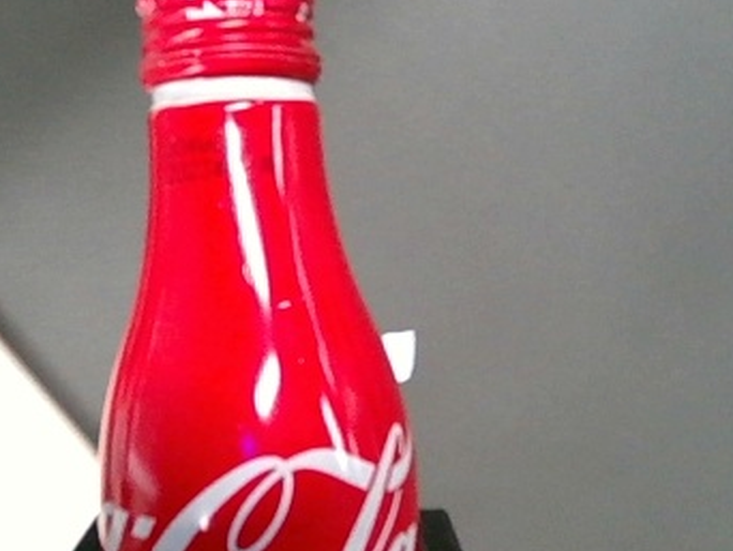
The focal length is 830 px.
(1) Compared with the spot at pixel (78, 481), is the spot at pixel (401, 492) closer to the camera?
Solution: yes
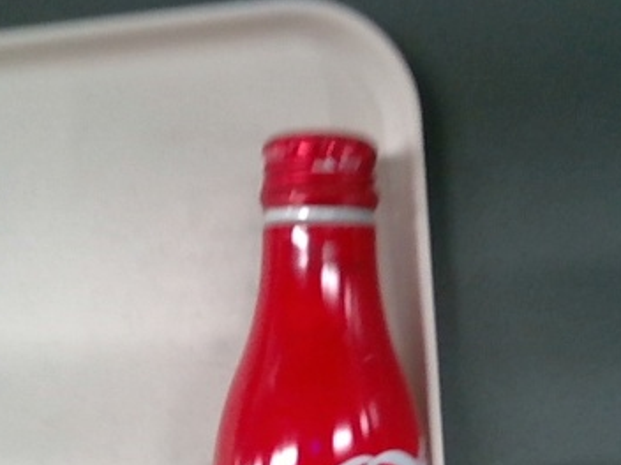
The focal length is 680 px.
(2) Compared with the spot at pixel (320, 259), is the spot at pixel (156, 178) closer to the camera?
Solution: no
